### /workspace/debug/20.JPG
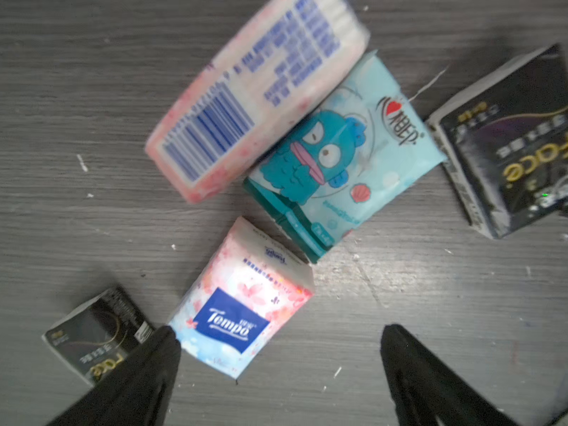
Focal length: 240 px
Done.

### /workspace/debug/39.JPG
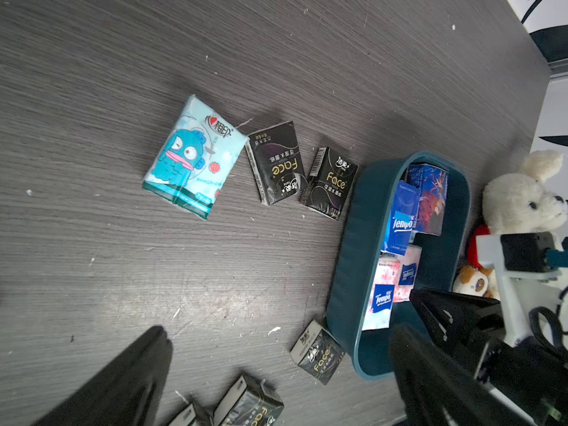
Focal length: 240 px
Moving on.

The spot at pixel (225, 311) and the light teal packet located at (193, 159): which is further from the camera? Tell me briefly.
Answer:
The spot at pixel (225, 311), I'd say.
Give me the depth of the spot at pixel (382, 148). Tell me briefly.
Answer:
Around 31.5 cm.
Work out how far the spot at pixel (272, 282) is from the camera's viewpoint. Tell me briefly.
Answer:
Somewhere near 26.5 cm.
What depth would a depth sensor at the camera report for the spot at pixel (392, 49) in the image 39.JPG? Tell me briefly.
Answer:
It's roughly 29.6 cm from the lens.
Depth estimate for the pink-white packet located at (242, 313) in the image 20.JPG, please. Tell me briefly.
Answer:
I'd say 12.5 cm.
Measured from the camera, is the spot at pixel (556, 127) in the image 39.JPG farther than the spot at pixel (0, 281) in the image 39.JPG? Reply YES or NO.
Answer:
YES
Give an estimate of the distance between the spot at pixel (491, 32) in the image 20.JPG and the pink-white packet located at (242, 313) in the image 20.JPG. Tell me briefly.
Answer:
I'd say 17.1 cm.
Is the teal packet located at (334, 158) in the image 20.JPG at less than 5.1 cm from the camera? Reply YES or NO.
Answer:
NO
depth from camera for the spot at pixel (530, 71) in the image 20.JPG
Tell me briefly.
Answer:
About 9.6 cm.
